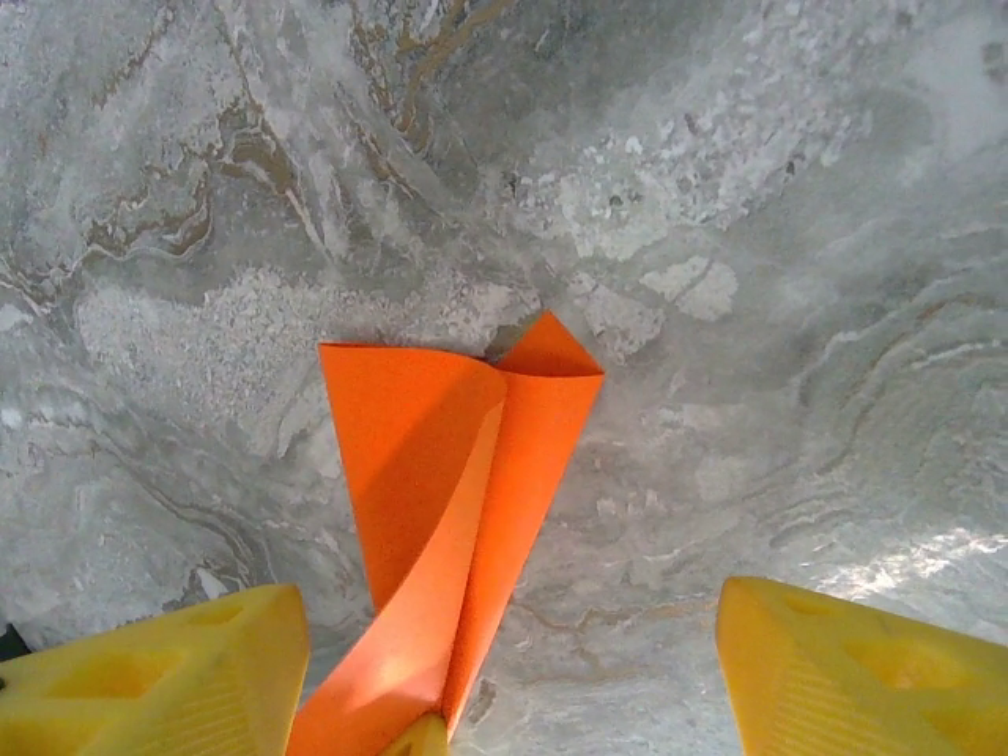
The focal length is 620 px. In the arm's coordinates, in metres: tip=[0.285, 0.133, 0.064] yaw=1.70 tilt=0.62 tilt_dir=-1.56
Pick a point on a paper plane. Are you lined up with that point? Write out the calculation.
Paper plane: at (449, 473)
Spot straight below the gripper: (645, 472)
Error right in the image ≈ -0.050 m
Error up in the image ≈ -0.013 m
Image right, in the arm's axes = (cos(yaw), sin(yaw)) = (cos(1.70), sin(1.70)) = (-0.129, 0.992)
Image up, in the arm's axes = (-sin(yaw), cos(yaw)) = (-0.992, -0.129)
Move = error right × image right + error up × image up = -0.050 × (-0.129, 0.992) + (-0.013) × (-0.992, -0.129) = (0.019, -0.048) m
Target = tip + move = (0.285, 0.133) + (0.019, -0.048) = (0.304, 0.085) m
Distance to move = √(0.019² + (-0.048)²) = 0.052 m
Lined up (within 0.02 m)? 0.052 ≥ 0.02, so no
